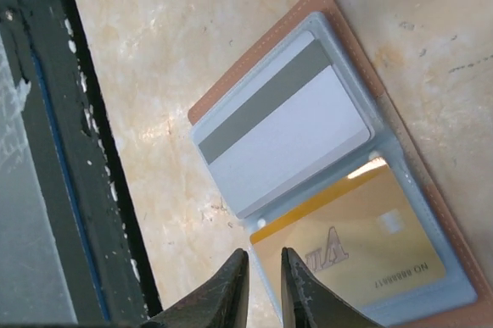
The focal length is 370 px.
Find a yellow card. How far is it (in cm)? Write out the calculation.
Location: (352, 230)
Endpoints: (313, 197), (371, 302)
Size in pixels = sqrt((371 - 313)**2 + (302 - 197)**2) = 120 px
Physical size ~ 5.3 cm
Distance from the camera = focal length * physical size / size in pixels = 370 * 5.3 / 120 = 16.3 cm
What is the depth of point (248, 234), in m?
0.213
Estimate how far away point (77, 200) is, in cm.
32.4
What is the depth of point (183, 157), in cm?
23.7
